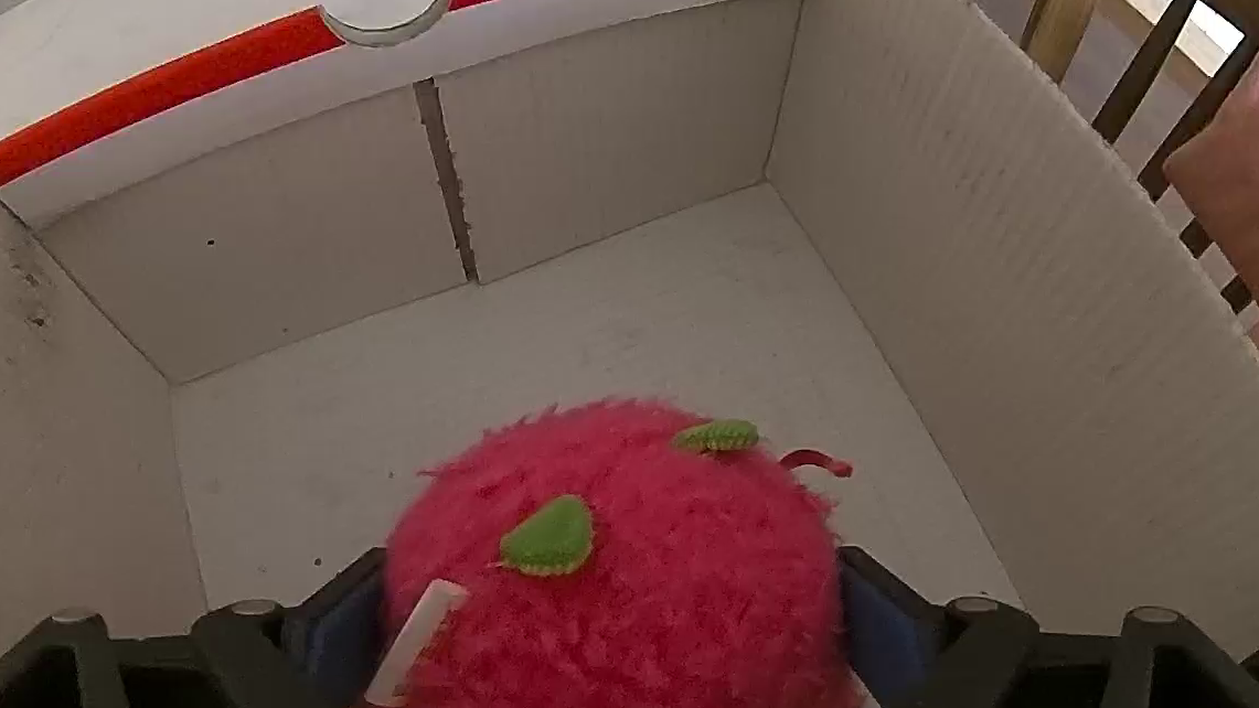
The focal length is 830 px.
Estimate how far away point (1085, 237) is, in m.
0.132
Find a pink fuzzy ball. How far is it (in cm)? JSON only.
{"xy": [682, 662], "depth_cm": 11.0}
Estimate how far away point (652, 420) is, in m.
0.138
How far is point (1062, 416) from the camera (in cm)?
15.3
